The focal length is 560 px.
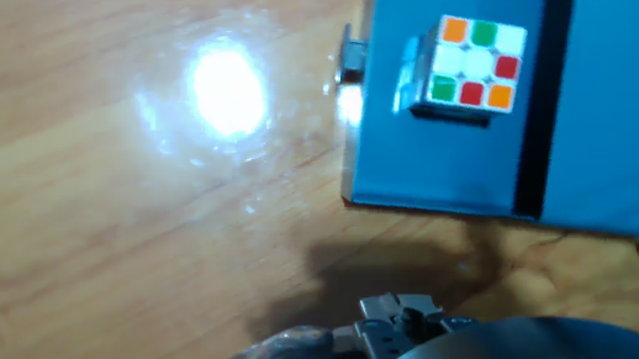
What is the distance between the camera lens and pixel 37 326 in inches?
15.20

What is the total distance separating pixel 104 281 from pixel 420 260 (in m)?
0.229

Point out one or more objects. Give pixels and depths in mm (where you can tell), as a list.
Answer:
- handle (349, 67): 386 mm
- drawer (439, 147)

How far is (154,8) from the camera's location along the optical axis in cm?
39.7

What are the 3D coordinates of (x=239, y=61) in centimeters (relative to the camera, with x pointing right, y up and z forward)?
(-5.8, 8.6, 40.4)

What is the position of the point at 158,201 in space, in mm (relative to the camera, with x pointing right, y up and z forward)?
(-116, -16, 397)

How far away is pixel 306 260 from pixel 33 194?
0.652ft

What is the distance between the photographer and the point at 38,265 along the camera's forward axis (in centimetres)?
38.7

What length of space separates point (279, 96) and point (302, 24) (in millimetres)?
56

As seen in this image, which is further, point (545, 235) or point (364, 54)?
point (545, 235)

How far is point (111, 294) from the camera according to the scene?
0.392m

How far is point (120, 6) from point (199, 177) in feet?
0.435

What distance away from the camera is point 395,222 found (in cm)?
41.3

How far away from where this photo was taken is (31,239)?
1.270 feet

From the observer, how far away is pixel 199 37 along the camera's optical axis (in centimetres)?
40.1

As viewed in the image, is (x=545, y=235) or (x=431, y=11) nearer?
(x=431, y=11)

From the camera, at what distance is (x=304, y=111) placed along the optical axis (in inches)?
16.05
